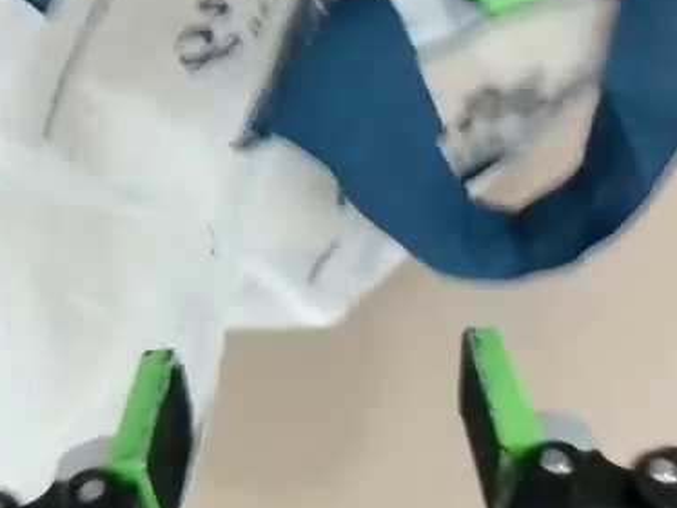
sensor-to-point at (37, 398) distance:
15.1 inches
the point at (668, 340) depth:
16.0 inches
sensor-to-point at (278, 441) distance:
16.2 inches
